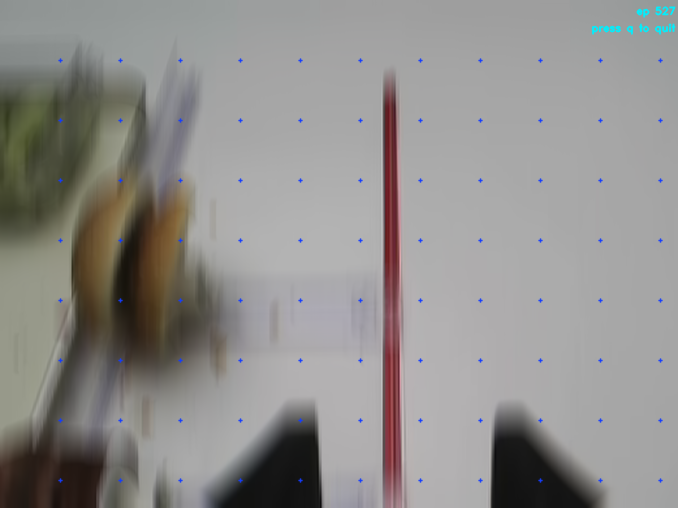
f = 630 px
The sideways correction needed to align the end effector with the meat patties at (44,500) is 13.2 cm to the left.
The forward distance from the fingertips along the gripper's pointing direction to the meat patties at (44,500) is 9.2 cm.
